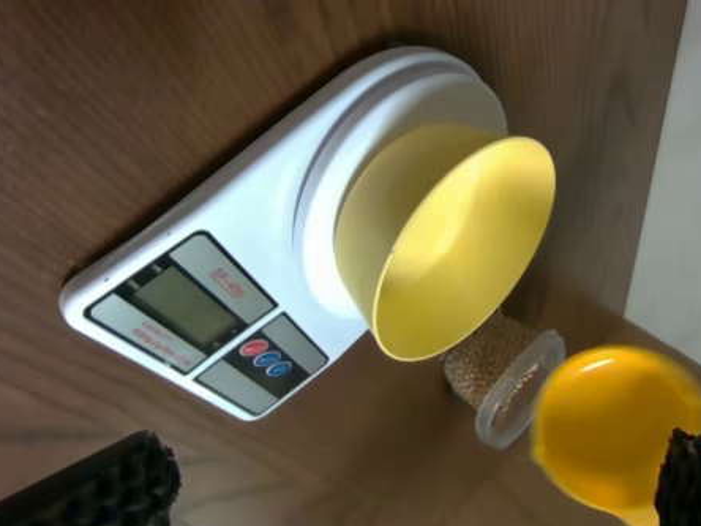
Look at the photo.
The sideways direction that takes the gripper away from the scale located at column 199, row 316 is right.
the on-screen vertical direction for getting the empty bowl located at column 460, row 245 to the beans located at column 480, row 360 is down
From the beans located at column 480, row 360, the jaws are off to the left as seen in the photo.
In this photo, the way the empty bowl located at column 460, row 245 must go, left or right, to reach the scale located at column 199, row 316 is left.
